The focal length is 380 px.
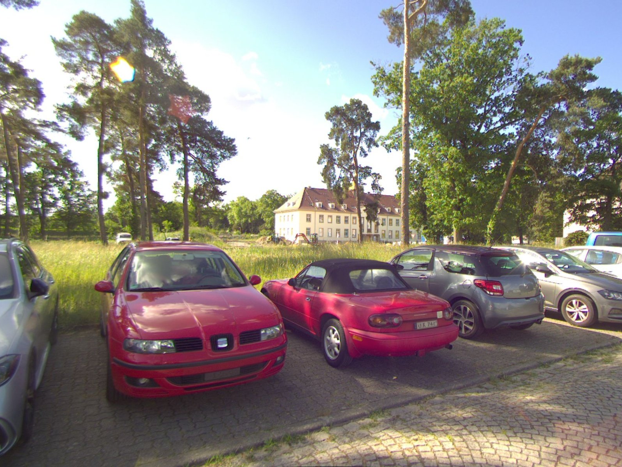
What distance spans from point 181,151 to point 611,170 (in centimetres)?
5199

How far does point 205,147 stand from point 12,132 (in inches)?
753

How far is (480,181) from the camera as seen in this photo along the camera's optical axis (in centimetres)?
4057

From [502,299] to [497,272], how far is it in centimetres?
41

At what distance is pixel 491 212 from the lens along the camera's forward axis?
135ft

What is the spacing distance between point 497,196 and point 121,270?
43178mm

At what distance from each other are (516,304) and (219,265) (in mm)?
4636

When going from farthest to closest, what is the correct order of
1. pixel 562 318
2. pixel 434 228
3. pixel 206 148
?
pixel 434 228, pixel 206 148, pixel 562 318

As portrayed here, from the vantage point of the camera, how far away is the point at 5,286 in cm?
364

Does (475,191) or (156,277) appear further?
(475,191)

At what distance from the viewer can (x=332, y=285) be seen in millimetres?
5038

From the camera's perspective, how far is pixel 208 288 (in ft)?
13.9

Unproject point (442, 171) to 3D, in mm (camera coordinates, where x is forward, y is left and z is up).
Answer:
(44920, -15708, 7127)

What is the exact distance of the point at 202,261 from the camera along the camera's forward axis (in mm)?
5742

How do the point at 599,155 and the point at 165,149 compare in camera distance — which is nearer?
the point at 165,149

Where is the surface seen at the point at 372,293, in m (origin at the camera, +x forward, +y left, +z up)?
(4.54, -0.74, -0.69)

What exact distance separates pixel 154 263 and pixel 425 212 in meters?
70.3

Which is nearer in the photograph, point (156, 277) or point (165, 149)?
point (156, 277)

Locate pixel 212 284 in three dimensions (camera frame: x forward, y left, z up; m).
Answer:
(4.45, 1.13, -0.56)

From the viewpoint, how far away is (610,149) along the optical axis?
157 feet

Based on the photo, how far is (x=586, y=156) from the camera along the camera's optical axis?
146 feet

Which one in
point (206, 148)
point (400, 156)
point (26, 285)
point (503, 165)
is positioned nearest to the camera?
point (26, 285)

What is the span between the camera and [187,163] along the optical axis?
4320 cm
